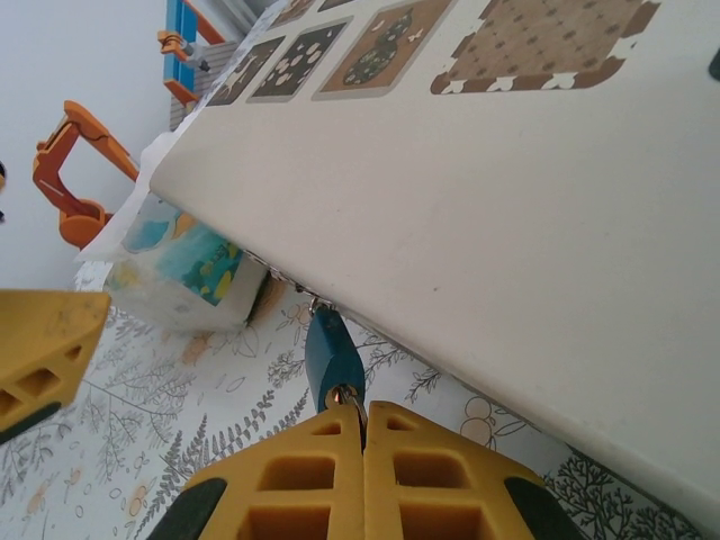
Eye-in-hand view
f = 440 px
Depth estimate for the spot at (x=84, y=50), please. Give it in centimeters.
56.6 cm.
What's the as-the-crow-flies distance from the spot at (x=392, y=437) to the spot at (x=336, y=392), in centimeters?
2.3 cm.
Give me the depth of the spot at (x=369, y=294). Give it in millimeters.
73 mm.
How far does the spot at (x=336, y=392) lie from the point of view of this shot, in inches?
3.8 in.
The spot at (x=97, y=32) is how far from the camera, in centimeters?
57.5 cm.
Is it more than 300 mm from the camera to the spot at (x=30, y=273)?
Yep.
